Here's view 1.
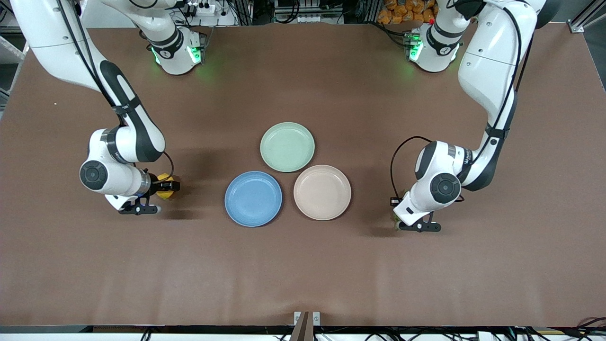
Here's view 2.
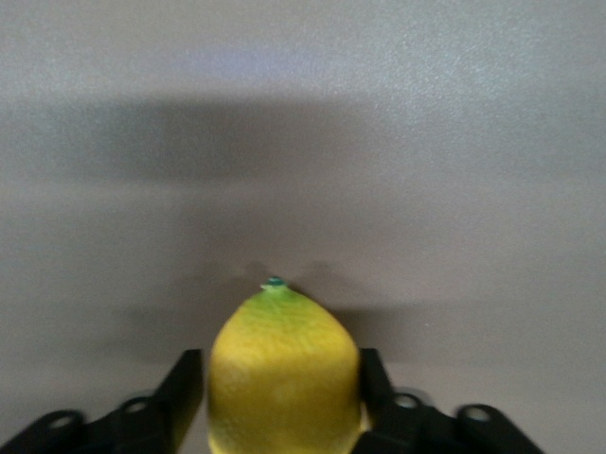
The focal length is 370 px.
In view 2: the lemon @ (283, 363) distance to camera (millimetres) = 122
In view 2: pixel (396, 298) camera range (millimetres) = 162
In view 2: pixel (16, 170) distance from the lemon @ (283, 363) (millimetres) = 136
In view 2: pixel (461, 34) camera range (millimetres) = 129
